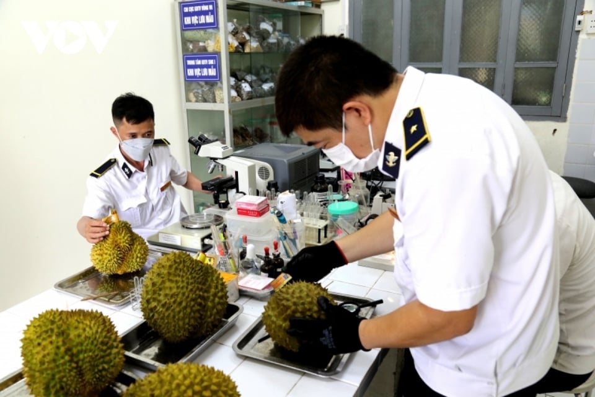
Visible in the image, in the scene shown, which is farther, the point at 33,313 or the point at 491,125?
the point at 33,313

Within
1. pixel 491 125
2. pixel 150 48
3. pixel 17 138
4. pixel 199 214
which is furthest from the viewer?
pixel 150 48

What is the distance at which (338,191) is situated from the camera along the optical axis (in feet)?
8.38

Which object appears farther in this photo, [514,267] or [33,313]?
[33,313]

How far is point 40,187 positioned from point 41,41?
0.86 m

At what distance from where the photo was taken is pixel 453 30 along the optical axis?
3592 mm

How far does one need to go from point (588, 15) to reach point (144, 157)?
319 cm

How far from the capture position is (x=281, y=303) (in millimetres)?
1169

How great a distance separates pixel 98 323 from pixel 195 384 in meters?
0.31

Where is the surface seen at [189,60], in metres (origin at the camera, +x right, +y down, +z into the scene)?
(-0.81, -1.04, 3.31)

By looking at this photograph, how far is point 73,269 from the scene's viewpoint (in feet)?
9.62

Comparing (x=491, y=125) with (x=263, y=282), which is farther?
(x=263, y=282)

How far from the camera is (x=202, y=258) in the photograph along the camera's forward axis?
1480 millimetres

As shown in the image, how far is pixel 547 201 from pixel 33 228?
2766mm

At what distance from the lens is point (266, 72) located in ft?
12.7

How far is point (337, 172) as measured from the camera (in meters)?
2.97

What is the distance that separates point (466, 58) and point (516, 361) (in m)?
3.20

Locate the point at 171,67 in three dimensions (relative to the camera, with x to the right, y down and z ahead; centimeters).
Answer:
(-96, -99, 336)

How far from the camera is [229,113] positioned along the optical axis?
10.7 feet

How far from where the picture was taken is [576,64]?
3.30 metres

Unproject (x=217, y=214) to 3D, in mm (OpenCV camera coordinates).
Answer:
(-384, 79, 2109)

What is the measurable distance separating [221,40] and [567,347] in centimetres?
277

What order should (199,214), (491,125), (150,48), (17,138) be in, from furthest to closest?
(150,48), (17,138), (199,214), (491,125)
